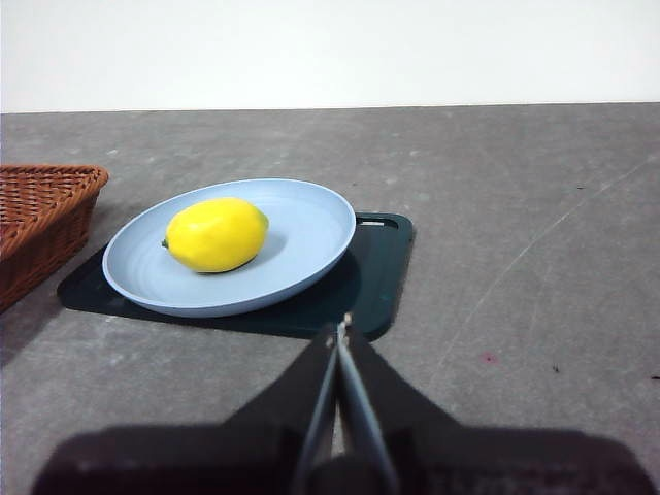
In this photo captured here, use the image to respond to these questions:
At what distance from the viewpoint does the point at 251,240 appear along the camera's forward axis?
1.164 ft

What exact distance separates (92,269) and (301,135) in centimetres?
35.7

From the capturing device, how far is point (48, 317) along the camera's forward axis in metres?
0.354

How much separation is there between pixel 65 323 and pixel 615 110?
69.0cm

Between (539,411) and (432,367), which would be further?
(432,367)

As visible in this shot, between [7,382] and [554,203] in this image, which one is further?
[554,203]

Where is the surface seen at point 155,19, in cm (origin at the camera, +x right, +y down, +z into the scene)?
(-29.2, -36.3, 74.6)

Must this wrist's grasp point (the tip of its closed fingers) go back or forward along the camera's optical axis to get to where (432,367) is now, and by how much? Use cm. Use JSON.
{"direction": "forward", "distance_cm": 15.8}

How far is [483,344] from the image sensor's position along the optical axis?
0.957ft

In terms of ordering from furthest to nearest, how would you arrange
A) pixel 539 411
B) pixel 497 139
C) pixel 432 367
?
pixel 497 139 → pixel 432 367 → pixel 539 411

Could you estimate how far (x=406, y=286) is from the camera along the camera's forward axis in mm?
349

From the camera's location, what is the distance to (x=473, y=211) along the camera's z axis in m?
0.434

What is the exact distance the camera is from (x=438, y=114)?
26.87 inches

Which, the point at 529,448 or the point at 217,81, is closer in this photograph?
the point at 529,448

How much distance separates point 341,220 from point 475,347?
152mm

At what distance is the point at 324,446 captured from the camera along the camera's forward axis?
101 millimetres

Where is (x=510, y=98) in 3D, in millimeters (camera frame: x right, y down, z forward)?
(256, -219, 691)

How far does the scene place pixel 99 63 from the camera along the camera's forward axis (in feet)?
2.651

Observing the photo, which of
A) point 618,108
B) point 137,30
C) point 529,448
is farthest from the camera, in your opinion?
point 137,30

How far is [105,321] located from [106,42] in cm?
63.3

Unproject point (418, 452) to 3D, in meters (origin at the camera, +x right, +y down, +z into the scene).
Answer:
(0.009, 0.024, 0.055)

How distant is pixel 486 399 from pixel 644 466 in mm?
76

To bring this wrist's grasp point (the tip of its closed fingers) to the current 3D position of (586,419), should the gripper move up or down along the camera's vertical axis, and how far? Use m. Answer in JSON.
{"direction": "down", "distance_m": 0.060}

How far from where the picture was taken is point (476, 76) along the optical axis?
0.686 meters

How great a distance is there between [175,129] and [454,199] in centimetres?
48.0

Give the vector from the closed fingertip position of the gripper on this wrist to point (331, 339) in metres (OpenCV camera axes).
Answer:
(-0.003, -0.006, -0.007)

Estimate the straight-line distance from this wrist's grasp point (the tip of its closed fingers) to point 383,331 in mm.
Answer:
190
